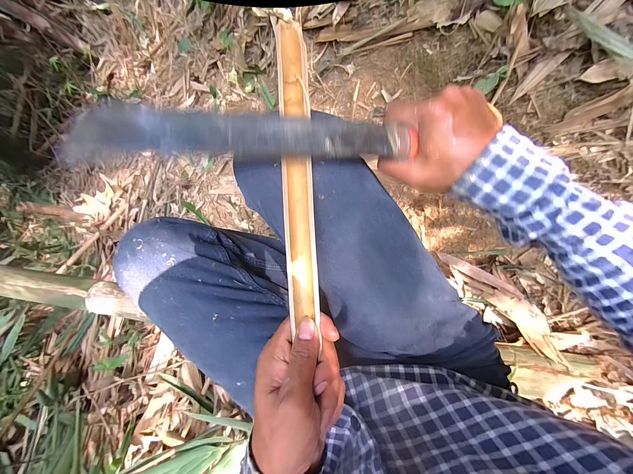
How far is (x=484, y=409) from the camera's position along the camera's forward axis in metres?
0.243

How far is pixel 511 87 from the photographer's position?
1.682 feet

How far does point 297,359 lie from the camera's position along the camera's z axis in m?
0.211

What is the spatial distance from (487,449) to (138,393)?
987mm

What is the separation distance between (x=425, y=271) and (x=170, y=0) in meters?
2.075

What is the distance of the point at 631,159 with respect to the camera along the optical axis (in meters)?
0.419

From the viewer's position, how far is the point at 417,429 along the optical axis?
252 millimetres

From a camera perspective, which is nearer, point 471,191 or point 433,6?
point 471,191

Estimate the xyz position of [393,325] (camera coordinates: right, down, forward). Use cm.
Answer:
(8.7, 10.0, 31.2)

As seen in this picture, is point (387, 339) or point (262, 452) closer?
point (262, 452)

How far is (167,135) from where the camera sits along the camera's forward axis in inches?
7.80

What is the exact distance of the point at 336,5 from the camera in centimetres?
76.8

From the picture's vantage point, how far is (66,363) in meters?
1.309

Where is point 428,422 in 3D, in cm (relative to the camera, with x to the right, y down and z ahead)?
(10.3, 17.1, 25.3)

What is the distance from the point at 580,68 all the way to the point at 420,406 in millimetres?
577

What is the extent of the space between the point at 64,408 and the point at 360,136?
4.466 ft

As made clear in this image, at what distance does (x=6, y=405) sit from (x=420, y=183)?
211.3 centimetres

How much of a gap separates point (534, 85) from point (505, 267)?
1.076 ft

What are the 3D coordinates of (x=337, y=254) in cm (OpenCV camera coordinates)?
(2.1, 1.8, 27.7)

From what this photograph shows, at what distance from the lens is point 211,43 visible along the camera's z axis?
146.1cm

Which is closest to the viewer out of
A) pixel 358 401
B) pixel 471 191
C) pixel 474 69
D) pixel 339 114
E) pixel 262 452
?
pixel 262 452

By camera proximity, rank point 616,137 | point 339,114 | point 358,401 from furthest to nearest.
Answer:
point 339,114 → point 616,137 → point 358,401

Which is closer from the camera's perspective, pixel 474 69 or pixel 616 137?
pixel 616 137
